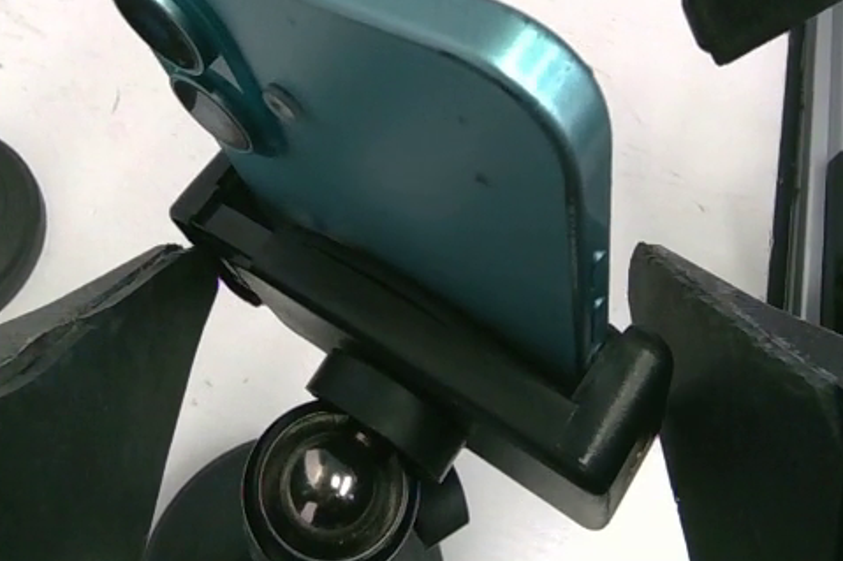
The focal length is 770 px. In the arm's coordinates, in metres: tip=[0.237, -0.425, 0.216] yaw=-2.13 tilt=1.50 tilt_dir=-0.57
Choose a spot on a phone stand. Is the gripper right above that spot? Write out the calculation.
Phone stand: at (456, 382)
Spot straight below the gripper: (331, 499)
Error right in the picture ≈ 0.003 m
Error up in the picture ≈ -0.033 m (as if seen from straight overhead; perspective puts the point's pixel above the landing spot)
Picture right, in the arm's axes = (cos(yaw), sin(yaw)) = (cos(-2.13), sin(-2.13)) = (-0.531, -0.848)
Picture up, in the arm's axes = (-sin(yaw), cos(yaw)) = (0.848, -0.531)
Move = error right × picture right + error up × picture up = 0.003 × (-0.531, -0.848) + (-0.033) × (0.848, -0.531) = (-0.030, 0.015) m
Target = tip + move = (0.237, -0.425) + (-0.030, 0.015) = (0.207, -0.410) m
Distance to move = √((-0.030)² + 0.015²) = 0.034 m
Lined up (within 0.02 m)? 0.034 ≥ 0.02, so no
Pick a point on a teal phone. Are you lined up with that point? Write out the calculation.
Teal phone: at (368, 109)
Spot straight below the gripper: (331, 499)
Error right in the picture ≈ -0.015 m (as if seen from straight overhead; perspective puts the point's pixel right of the landing spot)
Error up in the picture ≈ -0.017 m (as if seen from straight overhead; perspective puts the point's pixel above the landing spot)
Picture right, in the arm's axes = (cos(yaw), sin(yaw)) = (cos(-2.13), sin(-2.13)) = (-0.531, -0.848)
Picture up, in the arm's axes = (-sin(yaw), cos(yaw)) = (0.848, -0.531)
Move = error right × picture right + error up × picture up = -0.015 × (-0.531, -0.848) + (-0.017) × (0.848, -0.531) = (-0.006, 0.022) m
Target = tip + move = (0.237, -0.425) + (-0.006, 0.022) = (0.231, -0.403) m
Distance to move = √((-0.006)² + 0.022²) = 0.023 m
Lined up (within 0.02 m)? 0.023 ≥ 0.02, so no
